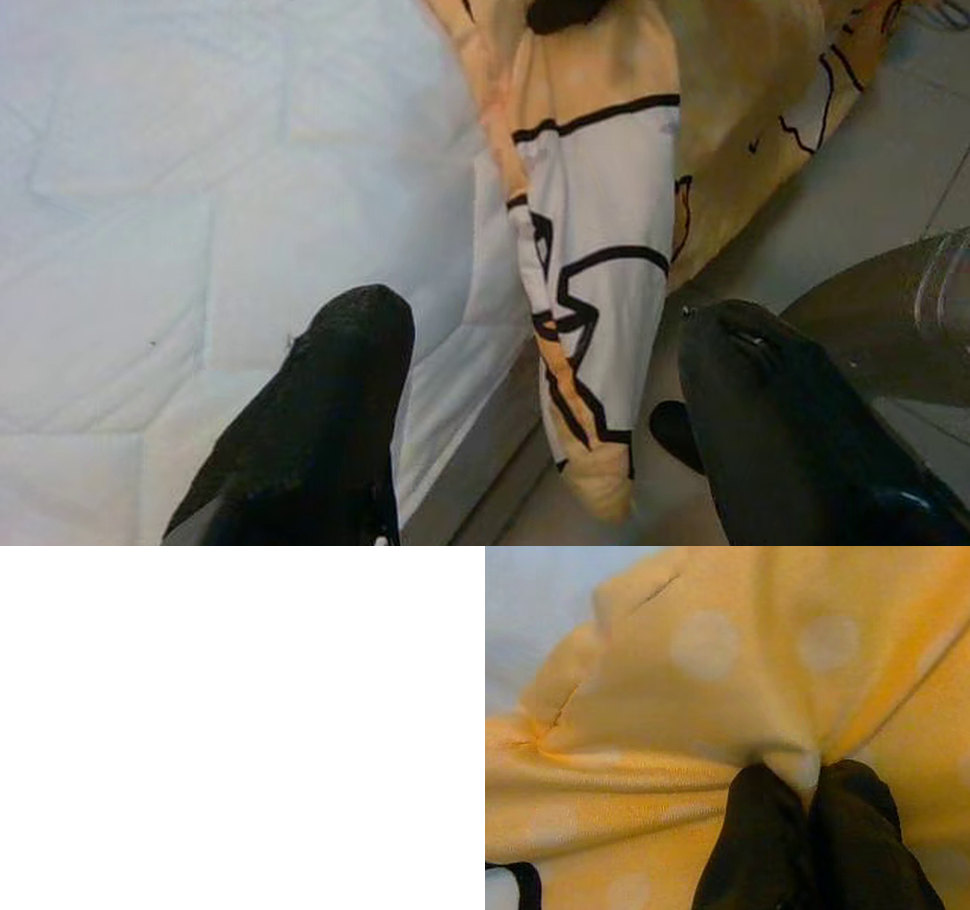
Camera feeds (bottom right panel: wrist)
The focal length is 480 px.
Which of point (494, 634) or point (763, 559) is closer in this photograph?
point (763, 559)

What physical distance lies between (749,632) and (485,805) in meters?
0.074

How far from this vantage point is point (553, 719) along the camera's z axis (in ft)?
0.361

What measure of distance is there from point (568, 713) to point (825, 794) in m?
0.059

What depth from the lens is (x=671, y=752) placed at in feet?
0.319

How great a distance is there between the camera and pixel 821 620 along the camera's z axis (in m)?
0.083

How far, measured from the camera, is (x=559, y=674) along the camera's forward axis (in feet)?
0.349

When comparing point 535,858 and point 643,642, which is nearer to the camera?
point 643,642

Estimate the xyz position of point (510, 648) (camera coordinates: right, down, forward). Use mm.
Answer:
(-53, -19, 122)

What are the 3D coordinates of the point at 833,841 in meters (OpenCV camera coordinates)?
(0.015, 0.016, 0.067)

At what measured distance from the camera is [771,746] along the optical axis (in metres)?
0.084

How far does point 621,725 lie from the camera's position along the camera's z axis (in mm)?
99

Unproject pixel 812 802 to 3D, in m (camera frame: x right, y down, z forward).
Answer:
(0.014, 0.012, 0.077)

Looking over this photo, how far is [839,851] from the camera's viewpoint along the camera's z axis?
0.213 ft

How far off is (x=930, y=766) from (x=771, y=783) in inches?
1.11

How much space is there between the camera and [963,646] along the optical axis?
0.079 meters

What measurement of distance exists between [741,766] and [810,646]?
26mm

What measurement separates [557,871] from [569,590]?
0.064m

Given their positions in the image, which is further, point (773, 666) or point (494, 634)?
point (494, 634)

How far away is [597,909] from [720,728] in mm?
50

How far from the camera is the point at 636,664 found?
91 millimetres
